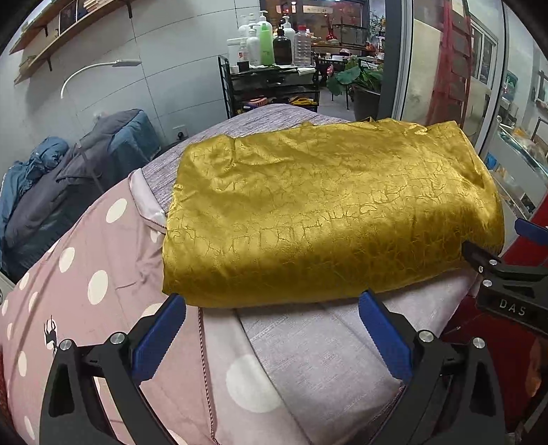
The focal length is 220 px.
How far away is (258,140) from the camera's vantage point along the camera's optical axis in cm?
28.3

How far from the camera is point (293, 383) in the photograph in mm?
188

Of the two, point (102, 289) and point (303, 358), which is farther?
point (102, 289)

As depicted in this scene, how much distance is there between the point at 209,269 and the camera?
202 mm

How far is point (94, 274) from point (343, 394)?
1.529 feet

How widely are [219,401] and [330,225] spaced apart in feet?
0.765

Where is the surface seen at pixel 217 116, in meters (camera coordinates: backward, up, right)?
(-1.242, 0.691, -0.364)

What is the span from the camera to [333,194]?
0.206 metres

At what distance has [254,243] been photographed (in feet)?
0.655

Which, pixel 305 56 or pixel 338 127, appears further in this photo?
pixel 305 56

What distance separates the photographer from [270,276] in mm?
200

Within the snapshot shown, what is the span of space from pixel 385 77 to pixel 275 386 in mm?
1756

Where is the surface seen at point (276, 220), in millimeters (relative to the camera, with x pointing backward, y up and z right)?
(-206, 2, 2)

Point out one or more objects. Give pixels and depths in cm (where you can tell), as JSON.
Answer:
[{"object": "gold garment", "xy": [326, 211], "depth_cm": 19.8}, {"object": "bed", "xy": [315, 345], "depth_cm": 21.4}, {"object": "pink dotted sheet", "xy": [79, 275]}]

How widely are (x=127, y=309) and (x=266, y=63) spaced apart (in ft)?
3.092

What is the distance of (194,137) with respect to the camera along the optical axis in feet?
1.771

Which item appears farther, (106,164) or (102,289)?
(106,164)

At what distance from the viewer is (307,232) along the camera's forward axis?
7.61 inches
